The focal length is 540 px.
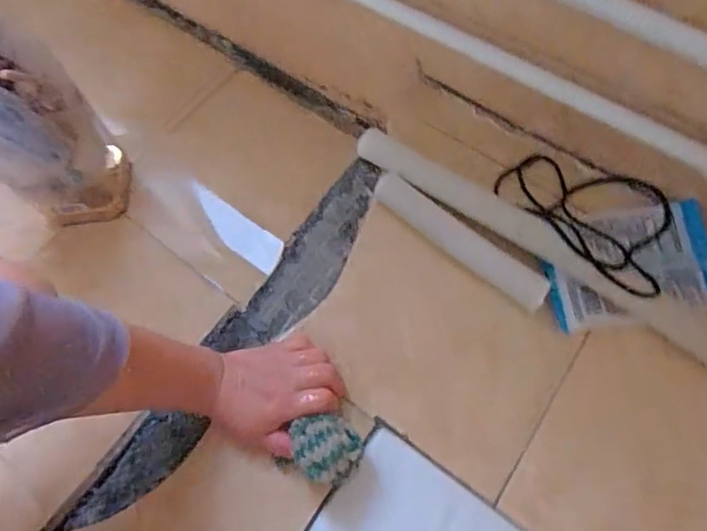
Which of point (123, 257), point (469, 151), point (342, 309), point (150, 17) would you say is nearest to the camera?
point (342, 309)

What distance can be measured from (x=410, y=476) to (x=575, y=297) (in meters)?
0.222

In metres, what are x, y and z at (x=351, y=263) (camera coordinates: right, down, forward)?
(-0.001, -0.004, 0.555)

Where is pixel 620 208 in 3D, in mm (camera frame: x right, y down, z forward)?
(279, -61, 561)

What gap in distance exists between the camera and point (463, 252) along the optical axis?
546 millimetres

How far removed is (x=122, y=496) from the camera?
49.3 cm

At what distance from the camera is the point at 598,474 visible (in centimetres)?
47.3

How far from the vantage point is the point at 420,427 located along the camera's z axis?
49.3cm

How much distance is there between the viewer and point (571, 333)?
1.677ft

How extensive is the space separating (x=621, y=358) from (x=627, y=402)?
0.038m

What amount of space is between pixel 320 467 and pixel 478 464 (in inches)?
5.53

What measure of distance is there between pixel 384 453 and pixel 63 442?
41.5cm

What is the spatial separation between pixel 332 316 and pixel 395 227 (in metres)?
0.113

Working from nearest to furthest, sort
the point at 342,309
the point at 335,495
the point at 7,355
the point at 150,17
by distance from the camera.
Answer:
the point at 7,355 → the point at 335,495 → the point at 342,309 → the point at 150,17

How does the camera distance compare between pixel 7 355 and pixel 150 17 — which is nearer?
pixel 7 355

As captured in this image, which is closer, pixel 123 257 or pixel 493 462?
pixel 493 462

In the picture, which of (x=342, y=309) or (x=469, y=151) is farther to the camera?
(x=469, y=151)

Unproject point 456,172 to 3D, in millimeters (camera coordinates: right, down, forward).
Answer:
(109, -100, 568)

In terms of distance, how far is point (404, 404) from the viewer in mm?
501

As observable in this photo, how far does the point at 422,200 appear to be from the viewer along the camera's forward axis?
1.852ft

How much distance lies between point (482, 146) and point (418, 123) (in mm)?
77

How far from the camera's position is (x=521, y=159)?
1.938ft

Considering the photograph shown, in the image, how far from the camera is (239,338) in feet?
1.797
